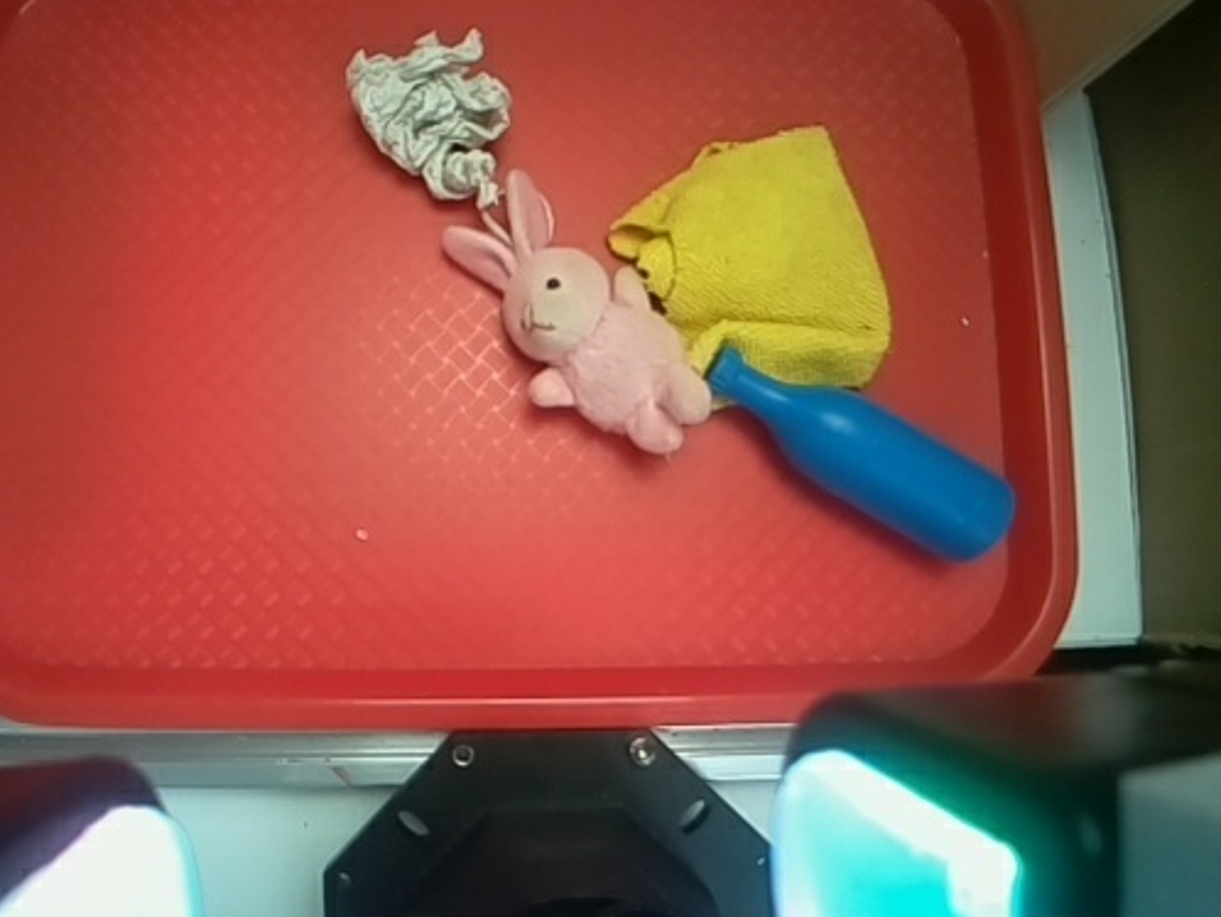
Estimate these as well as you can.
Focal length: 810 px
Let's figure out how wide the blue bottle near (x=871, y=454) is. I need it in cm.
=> 3.3 cm.
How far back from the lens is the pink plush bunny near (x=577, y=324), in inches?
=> 10.0 in.
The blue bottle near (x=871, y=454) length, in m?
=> 0.115 m.
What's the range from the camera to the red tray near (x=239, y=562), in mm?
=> 285 mm.
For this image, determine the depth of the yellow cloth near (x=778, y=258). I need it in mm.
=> 269 mm.
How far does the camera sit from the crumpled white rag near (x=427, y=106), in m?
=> 0.264 m.
